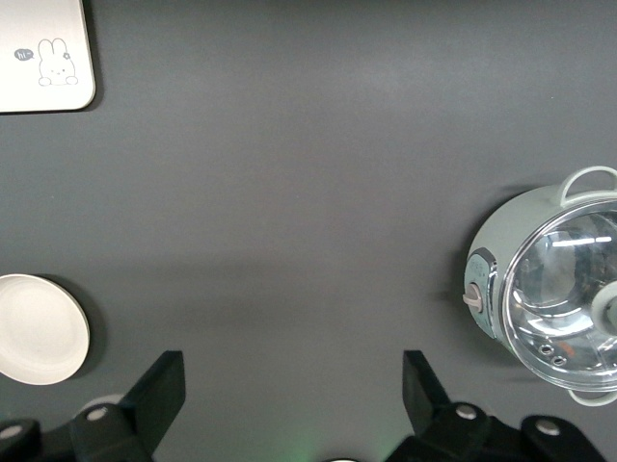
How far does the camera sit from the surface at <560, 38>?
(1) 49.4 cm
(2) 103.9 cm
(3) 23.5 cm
(1)

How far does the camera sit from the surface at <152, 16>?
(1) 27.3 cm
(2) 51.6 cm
(2)

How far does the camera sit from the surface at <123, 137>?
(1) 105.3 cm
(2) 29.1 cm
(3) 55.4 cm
(3)

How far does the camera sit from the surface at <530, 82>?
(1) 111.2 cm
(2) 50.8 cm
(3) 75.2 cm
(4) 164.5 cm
(2)

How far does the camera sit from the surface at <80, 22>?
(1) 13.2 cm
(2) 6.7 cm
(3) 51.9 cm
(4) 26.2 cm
(3)

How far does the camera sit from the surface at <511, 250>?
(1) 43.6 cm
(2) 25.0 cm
(1)

